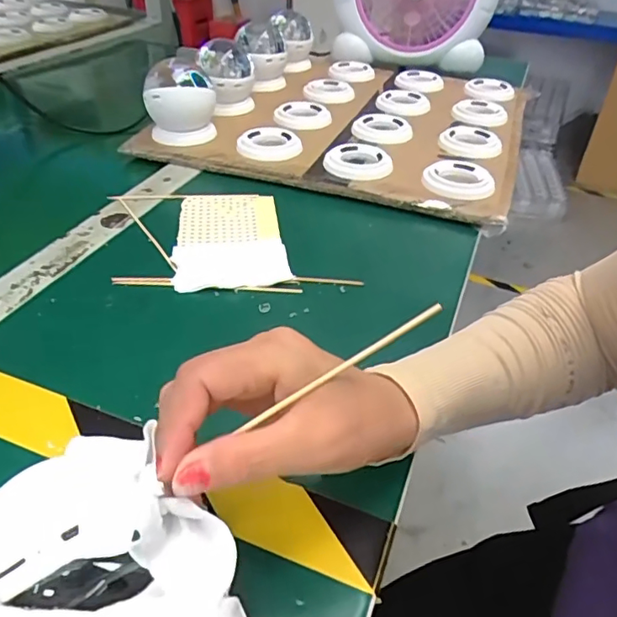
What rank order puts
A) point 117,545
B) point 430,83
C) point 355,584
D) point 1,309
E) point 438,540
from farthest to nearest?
point 430,83
point 438,540
point 1,309
point 355,584
point 117,545

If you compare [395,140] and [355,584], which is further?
[395,140]

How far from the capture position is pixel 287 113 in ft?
2.329

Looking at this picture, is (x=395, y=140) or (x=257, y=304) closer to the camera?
(x=257, y=304)

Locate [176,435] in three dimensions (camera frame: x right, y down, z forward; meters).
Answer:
(-0.049, 0.047, 0.200)

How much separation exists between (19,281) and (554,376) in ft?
1.300

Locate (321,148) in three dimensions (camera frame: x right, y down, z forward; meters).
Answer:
(0.015, -0.186, 0.629)

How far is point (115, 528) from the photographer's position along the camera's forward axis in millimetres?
191

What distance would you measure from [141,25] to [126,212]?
3.315 feet

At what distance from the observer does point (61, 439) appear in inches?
12.22

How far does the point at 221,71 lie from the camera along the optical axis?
0.696 metres

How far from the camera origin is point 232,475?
0.199 metres

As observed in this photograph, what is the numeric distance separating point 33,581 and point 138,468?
50mm

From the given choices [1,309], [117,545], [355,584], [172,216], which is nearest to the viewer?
[117,545]

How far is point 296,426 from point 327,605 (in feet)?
0.325

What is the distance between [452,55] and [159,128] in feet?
1.871

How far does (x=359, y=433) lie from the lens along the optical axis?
0.224 meters

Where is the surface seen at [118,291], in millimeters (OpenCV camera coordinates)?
(-148, -13, 420)

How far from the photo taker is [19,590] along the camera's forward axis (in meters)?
0.175

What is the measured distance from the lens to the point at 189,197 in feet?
1.770

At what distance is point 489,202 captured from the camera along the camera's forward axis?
53.8cm

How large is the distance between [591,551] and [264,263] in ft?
1.025

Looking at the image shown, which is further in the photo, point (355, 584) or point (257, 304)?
point (257, 304)
